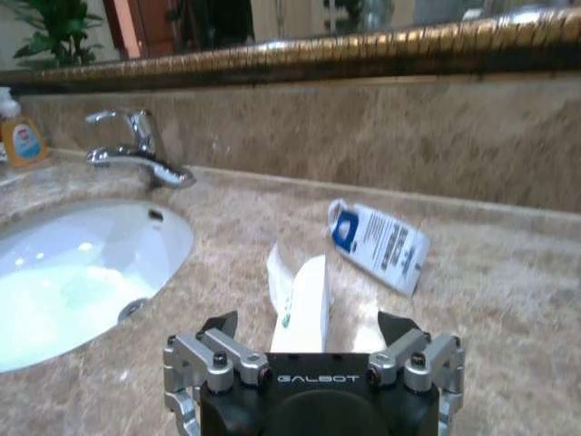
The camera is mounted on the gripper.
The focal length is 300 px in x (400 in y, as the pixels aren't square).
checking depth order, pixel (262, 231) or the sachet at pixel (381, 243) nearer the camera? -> The sachet at pixel (381, 243)
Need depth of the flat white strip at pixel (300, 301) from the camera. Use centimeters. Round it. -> 26 centimeters
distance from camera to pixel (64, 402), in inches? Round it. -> 10 inches
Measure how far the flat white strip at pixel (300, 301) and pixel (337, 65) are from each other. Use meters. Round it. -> 0.30 meters
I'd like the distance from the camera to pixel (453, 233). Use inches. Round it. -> 14 inches
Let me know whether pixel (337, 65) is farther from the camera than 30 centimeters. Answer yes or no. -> Yes
